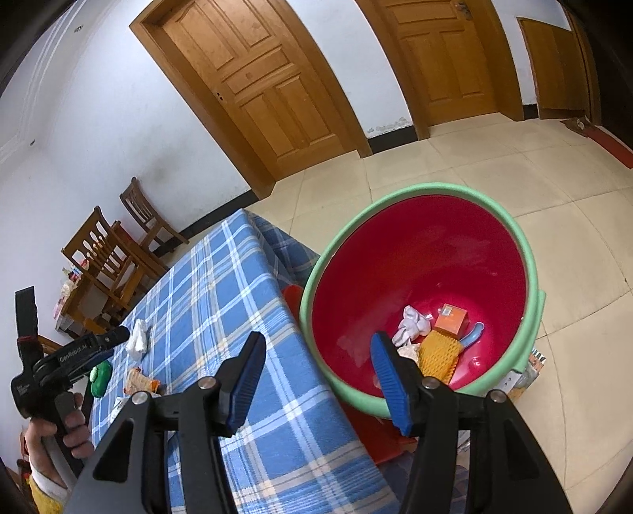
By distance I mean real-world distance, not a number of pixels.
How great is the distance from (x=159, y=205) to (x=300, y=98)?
1.647 metres

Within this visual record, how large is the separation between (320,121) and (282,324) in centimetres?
182.8

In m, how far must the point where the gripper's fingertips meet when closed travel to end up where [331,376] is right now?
0.072

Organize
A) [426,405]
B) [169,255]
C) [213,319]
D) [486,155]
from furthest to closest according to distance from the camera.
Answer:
[169,255] → [486,155] → [213,319] → [426,405]

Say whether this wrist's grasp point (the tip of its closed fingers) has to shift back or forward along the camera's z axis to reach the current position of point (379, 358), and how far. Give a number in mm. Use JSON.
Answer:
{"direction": "back", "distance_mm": 25}

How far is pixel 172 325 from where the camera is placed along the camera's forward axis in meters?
0.314

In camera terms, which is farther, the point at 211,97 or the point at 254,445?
the point at 211,97

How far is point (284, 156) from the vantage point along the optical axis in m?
1.836

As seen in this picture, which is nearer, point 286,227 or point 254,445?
point 254,445

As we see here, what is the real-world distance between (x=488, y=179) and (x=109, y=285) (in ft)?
7.819

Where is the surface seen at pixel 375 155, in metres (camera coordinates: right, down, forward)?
(0.408, -0.828, 1.522)

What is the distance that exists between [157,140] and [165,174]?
1.111ft

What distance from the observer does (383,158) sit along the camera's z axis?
4.792ft

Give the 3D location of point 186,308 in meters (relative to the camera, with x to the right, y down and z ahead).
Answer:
(-0.192, 0.050, 0.319)

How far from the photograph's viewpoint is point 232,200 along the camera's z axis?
1959 mm

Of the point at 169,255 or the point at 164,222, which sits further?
the point at 169,255

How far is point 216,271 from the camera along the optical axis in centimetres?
33.7

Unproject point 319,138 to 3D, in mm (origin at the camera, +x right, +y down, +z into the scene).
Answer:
(18, -1070, 1702)

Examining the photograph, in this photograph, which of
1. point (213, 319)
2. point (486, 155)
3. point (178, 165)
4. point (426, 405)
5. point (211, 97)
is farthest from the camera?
point (178, 165)

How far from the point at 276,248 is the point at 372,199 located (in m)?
0.876

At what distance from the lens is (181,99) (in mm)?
1223

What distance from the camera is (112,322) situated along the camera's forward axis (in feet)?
4.535

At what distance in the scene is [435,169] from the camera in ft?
3.752

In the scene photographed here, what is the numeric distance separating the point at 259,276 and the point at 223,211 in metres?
2.020

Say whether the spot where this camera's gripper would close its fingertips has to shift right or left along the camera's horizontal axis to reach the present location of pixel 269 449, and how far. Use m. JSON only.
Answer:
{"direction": "left", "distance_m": 0.036}

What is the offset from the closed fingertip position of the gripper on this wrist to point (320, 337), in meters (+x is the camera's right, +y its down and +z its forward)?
(0.003, 0.031, 0.126)

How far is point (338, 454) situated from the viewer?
12.0 centimetres
